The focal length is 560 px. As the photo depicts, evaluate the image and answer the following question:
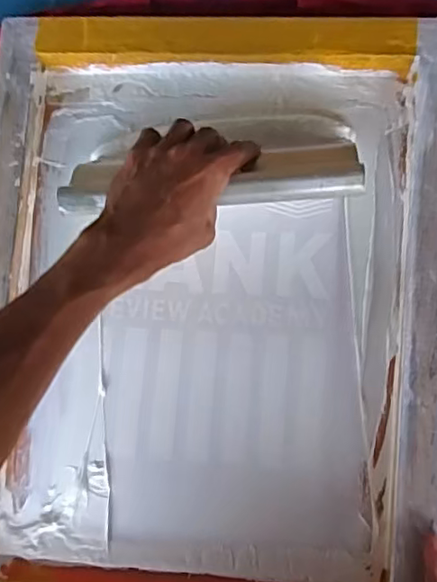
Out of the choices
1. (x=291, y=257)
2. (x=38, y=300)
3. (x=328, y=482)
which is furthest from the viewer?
(x=291, y=257)

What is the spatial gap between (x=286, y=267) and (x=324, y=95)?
0.592ft

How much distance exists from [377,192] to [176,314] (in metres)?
0.234

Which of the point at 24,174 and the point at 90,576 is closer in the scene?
the point at 90,576

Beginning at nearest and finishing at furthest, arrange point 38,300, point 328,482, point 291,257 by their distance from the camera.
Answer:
point 38,300 < point 328,482 < point 291,257

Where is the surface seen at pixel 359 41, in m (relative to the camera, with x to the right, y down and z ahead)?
(0.134, -0.233, 0.564)

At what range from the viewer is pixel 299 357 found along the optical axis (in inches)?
21.26

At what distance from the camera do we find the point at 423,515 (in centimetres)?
46.7

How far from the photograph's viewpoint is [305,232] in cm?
56.5

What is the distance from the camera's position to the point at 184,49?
593mm

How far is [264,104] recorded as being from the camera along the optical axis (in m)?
0.596

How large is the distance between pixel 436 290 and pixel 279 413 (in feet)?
0.602

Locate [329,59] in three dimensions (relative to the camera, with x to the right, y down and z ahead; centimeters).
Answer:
(10.8, -22.1, 57.4)

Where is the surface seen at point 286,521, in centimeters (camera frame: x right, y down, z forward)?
(6.5, 21.9, 50.7)

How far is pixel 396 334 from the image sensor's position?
53.1 centimetres

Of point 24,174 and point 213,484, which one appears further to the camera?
point 24,174

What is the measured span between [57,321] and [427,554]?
0.361 metres

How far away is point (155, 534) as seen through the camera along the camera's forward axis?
51.5cm

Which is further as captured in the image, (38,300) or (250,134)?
(250,134)

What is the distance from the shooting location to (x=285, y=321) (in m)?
0.549

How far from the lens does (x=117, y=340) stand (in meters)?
0.564

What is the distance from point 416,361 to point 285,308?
133 millimetres

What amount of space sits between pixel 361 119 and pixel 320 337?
225mm
